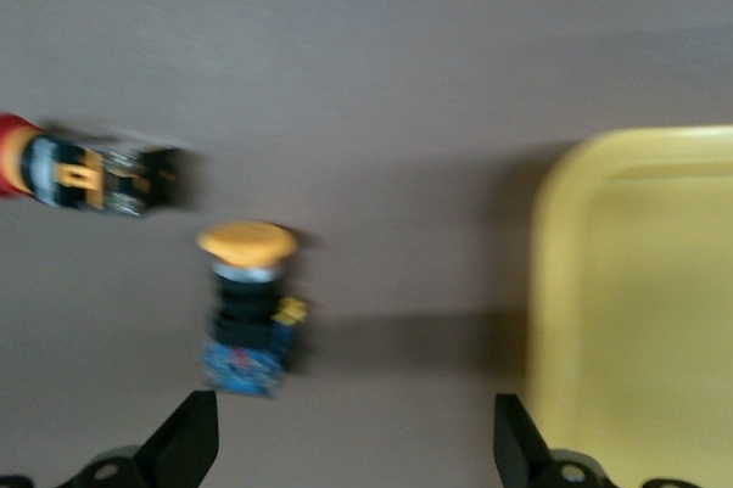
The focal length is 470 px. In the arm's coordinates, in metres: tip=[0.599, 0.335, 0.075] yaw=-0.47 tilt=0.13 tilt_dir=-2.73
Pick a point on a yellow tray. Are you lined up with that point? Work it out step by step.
Yellow tray: at (658, 307)
Where the gripper would land: (381, 320)
Error right in the image ≈ 0.135 m
Error up in the image ≈ 0.009 m
Image right, in the arm's axes = (cos(yaw), sin(yaw)) = (cos(-0.47), sin(-0.47)) = (0.892, -0.453)
Image up, in the arm's axes = (-sin(yaw), cos(yaw)) = (0.453, 0.892)
Move = error right × image right + error up × image up = 0.135 × (0.892, -0.453) + 0.009 × (0.453, 0.892) = (0.124, -0.053) m
New position = tip + move = (0.599, 0.335) + (0.124, -0.053) = (0.723, 0.282) m
Length of the move = √(0.124² + (-0.053)²) = 0.135 m
Lined up (within 0.02 m)? 0.135 ≥ 0.02, so no
